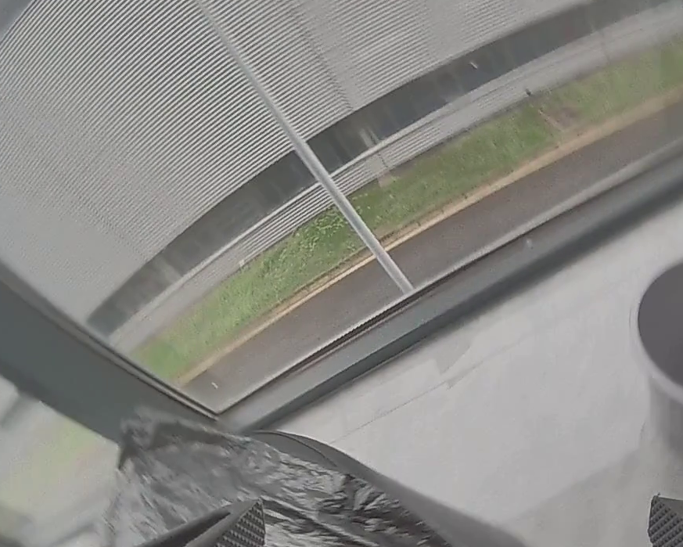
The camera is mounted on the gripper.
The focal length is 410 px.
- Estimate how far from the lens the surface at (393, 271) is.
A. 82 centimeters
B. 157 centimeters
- A
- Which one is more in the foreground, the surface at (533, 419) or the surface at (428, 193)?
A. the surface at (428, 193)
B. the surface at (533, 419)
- B
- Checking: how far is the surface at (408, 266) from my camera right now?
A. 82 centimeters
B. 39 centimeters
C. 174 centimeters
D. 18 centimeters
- A
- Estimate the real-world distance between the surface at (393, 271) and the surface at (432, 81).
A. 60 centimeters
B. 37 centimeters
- B
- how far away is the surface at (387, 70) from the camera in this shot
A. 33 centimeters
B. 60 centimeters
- B
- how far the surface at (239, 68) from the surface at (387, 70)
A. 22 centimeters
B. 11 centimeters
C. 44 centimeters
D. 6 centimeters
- A
